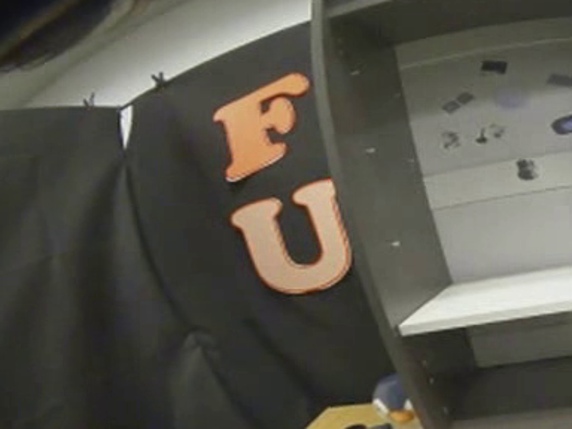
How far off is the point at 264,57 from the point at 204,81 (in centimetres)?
19.3

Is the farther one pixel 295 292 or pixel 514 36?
pixel 295 292

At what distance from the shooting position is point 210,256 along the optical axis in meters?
1.31

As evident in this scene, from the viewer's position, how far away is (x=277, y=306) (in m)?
1.28

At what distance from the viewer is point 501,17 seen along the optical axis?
31.87 inches

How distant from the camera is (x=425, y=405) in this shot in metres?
0.60

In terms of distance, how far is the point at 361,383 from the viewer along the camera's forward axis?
1.19m

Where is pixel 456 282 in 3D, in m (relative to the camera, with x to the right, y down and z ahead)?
(0.339, 0.152, 0.885)

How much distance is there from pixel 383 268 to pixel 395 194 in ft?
0.55

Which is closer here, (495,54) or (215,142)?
(495,54)

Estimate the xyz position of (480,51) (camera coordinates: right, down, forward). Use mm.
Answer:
(331, -386, 861)

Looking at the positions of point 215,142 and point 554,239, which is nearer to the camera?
point 554,239

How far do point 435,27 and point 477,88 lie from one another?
0.559 feet

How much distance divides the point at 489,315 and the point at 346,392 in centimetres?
75.7

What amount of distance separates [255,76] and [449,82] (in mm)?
669

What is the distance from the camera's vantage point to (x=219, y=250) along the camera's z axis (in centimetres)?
134.6

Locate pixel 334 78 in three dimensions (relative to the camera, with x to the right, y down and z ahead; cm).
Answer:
(4.6, -21.5, 65.7)

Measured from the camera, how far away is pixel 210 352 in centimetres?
127.6

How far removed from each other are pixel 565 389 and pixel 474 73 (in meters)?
0.71

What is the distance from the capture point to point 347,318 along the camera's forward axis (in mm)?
1215

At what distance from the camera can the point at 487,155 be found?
85.7 centimetres
